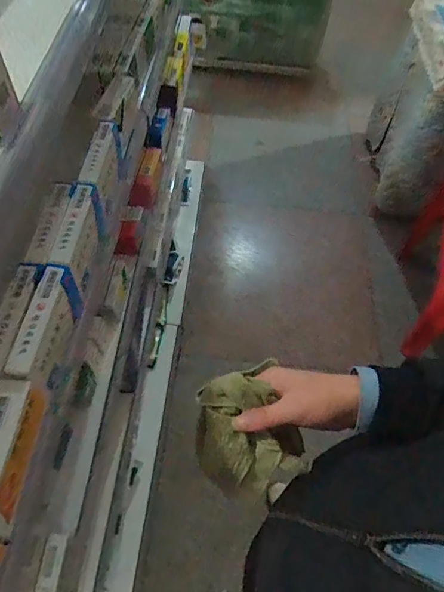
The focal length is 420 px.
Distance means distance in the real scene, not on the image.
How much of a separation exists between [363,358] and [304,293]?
34.8 cm

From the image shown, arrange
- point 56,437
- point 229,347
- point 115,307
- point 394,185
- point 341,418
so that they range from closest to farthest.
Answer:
point 341,418 < point 56,437 < point 115,307 < point 229,347 < point 394,185

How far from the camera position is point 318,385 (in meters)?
0.423

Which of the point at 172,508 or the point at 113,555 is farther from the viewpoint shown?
the point at 172,508

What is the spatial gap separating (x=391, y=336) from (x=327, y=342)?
9.87 inches

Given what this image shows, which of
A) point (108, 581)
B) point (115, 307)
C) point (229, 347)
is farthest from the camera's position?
point (229, 347)

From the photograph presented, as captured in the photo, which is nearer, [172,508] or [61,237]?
[61,237]

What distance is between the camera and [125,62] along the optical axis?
2.646 feet

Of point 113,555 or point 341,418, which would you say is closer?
point 341,418

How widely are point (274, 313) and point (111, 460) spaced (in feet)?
2.842

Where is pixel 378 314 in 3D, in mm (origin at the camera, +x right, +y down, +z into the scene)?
(626, 75, 1692)

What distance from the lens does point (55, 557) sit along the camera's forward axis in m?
0.585

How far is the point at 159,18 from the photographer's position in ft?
2.984

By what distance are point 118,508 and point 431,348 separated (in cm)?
117.4

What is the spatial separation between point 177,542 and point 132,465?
0.290m

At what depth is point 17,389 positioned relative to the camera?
0.416 metres

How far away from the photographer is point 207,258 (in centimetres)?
183.8

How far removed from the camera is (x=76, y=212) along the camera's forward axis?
1.755 ft

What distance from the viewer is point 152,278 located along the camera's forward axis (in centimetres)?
117.1

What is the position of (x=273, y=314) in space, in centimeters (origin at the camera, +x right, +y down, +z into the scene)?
(20.3, 7.5, 168.6)

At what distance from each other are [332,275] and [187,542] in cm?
108.5

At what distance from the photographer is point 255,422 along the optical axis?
1.334ft

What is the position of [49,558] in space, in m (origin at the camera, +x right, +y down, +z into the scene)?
(-0.241, 0.366, 0.591)
